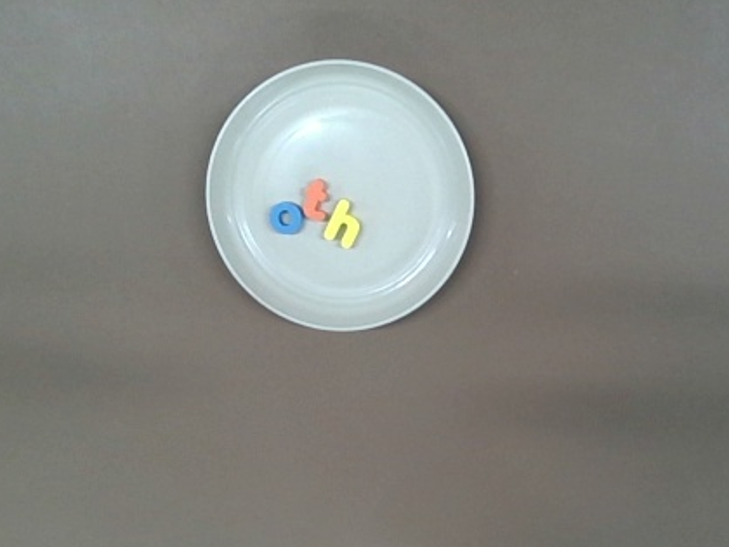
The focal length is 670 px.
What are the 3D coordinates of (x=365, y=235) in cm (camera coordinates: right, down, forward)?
(0.1, -2.9, 52.6)

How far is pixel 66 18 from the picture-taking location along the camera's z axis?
0.514 metres

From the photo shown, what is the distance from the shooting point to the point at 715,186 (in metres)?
0.503

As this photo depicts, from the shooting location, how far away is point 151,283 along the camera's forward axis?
0.552 meters

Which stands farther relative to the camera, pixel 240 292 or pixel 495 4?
pixel 240 292

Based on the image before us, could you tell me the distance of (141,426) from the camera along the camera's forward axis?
0.578 meters

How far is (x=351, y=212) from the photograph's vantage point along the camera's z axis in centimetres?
52.3

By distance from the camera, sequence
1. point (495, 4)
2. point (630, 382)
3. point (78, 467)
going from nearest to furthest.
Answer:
1. point (495, 4)
2. point (630, 382)
3. point (78, 467)

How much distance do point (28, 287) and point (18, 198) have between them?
72 mm

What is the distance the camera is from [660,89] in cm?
49.3

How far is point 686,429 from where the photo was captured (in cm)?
54.1

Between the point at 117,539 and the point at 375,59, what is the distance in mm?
474

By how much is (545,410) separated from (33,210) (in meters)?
0.446

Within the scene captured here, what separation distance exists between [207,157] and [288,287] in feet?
0.386

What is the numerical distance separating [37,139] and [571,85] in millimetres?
409

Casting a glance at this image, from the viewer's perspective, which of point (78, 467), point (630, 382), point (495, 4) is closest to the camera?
point (495, 4)

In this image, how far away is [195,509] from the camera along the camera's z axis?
0.590m

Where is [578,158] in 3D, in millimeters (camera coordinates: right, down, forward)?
(161, -85, 507)

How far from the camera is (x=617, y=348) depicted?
53.2cm

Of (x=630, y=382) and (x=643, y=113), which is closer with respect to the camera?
(x=643, y=113)

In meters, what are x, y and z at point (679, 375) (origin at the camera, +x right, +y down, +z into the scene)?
(0.256, 0.083, 0.533)

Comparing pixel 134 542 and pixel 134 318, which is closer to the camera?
pixel 134 318

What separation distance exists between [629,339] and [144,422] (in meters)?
0.412
